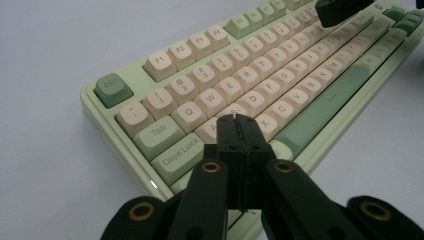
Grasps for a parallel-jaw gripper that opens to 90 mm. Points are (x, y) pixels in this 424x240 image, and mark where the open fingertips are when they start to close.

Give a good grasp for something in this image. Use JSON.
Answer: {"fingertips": [[82, 107], [141, 77]]}

